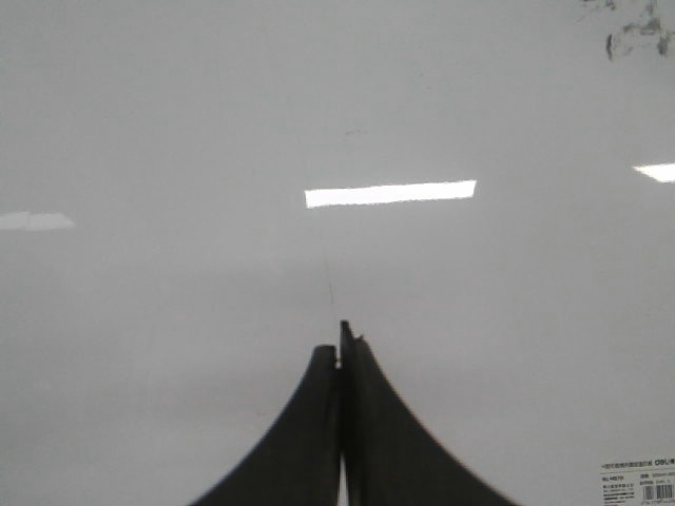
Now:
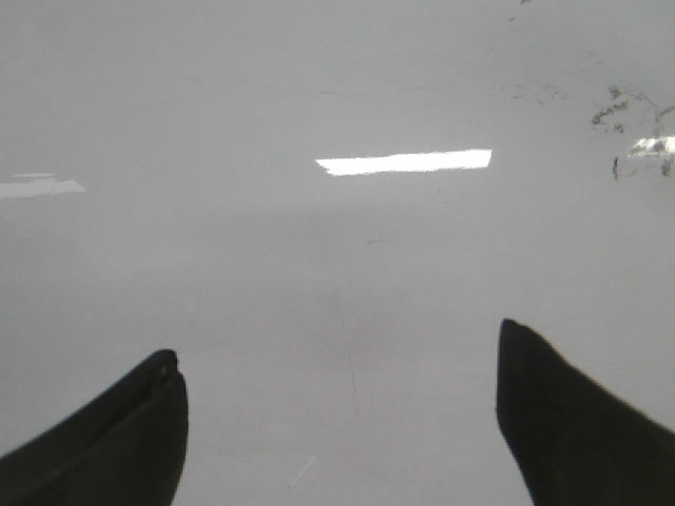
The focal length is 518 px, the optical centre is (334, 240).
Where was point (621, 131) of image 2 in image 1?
[613, 7]
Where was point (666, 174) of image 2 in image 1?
[663, 53]
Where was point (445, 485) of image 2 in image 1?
[437, 411]
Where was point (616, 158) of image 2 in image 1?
[609, 36]
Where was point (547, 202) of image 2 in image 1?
[539, 86]
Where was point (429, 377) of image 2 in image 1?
[416, 286]
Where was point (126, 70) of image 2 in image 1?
out of view
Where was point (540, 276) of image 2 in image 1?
[534, 168]
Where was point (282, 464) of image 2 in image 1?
[252, 391]
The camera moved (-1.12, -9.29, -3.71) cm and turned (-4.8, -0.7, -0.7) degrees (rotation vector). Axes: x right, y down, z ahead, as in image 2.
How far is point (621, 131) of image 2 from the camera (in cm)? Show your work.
Match in image 1: (613, 7)
Lens distortion: small
Without the rotation = (613, 7) rotated by (4.8, 0.7, 0.7) degrees = (637, -45)
Shift in y = -45 - 131 = -176 px
Pixels from centre = -45 - 240 = -285 px
Depth = (focal length · move down - pixels from centre · move ahead) / shift = (518 · (-9.29) - (-285) · (-3.71)) / (-176) = (-4812.22 - 1057.35) / (-176) = -5869.57 / (-176) = 33.3 cm
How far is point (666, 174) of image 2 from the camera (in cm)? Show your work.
Match in image 1: (663, 53)
Lens distortion: small
Without the rotation = (663, 53) rotated by (4.8, 0.7, 0.7) degrees = (686, 5)
Shift in y = 5 - 174 = -169 px
Pixels from centre = 5 - 240 = -235 px
Depth = (focal length · move down - pixels from centre · move ahead) / shift = (518 · (-9.29) - (-235) · (-3.71)) / (-169) = (-4812.22 - 871.85) / (-169) = -5684.07 / (-169) = 33.6 cm
